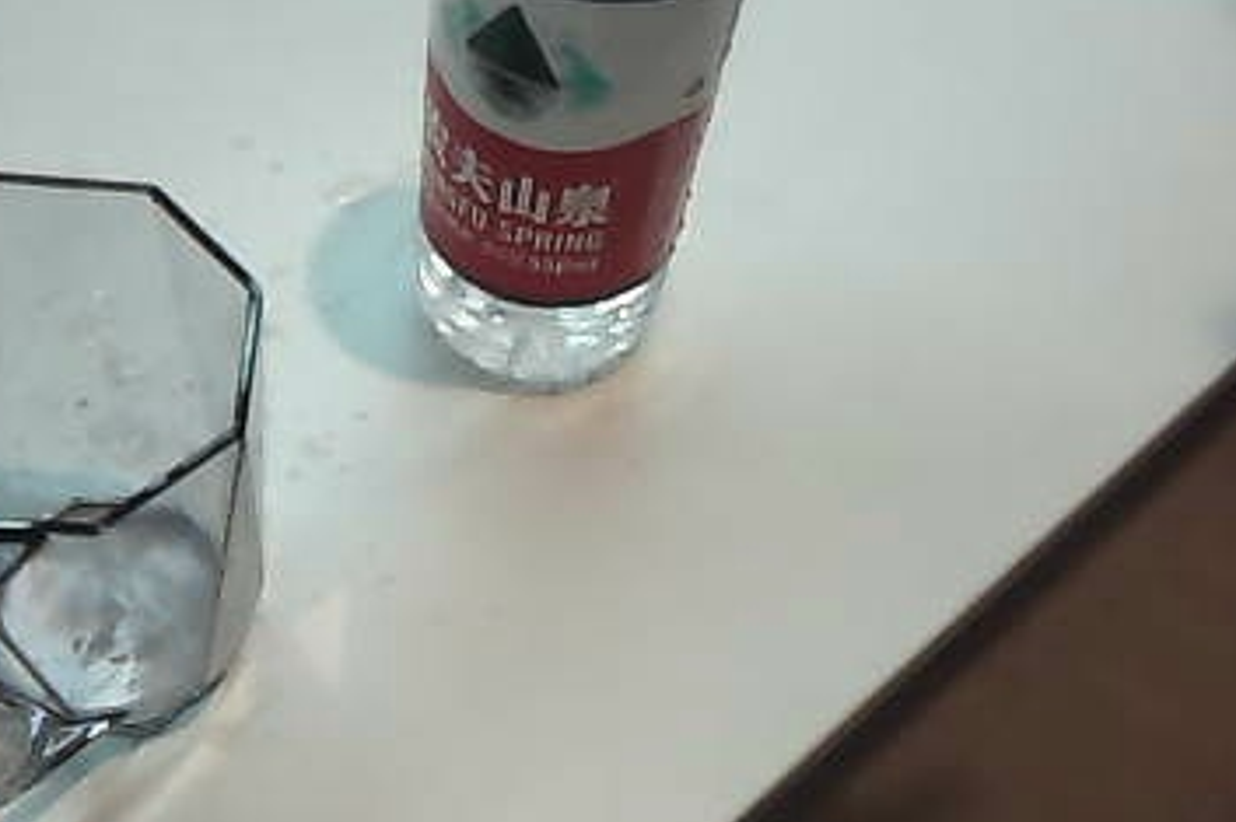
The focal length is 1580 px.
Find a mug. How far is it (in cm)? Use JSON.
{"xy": [29, 491], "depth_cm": 38.0}
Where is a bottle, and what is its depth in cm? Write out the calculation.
Location: (579, 82)
Edges: (427, 55), (720, 78)
Size in the image = √((720 − 427)² + (78 − 55)²) = 294 px
Physical size ≈ 6.2 cm
Depth = focal length × physical size / size in the image = 1580 × 6.2 / 294 = 33.3 cm
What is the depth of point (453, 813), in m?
0.353
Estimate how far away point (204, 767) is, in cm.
35.5
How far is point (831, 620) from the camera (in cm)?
38.0
